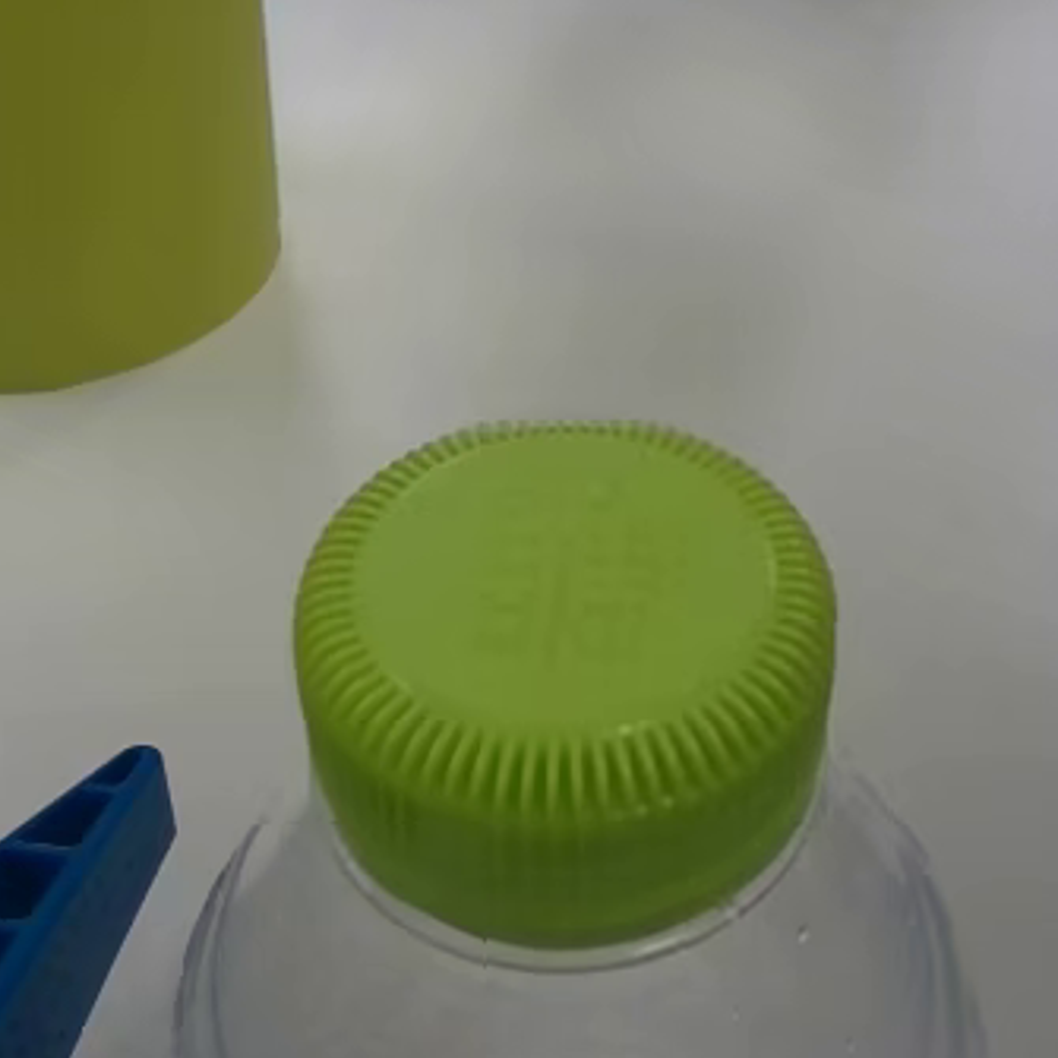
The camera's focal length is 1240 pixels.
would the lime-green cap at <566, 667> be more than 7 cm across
no
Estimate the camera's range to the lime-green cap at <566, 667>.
6 cm
